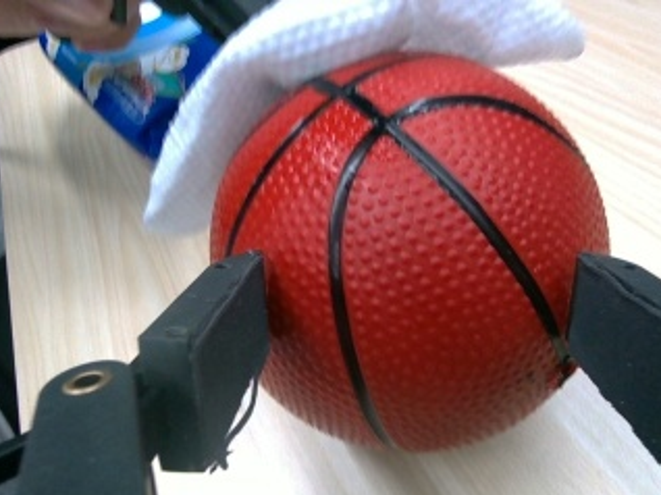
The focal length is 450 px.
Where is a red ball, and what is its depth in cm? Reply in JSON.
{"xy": [410, 196], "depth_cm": 8.8}
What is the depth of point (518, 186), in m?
0.092
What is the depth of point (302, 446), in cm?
17.8
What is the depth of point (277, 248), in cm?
9.4
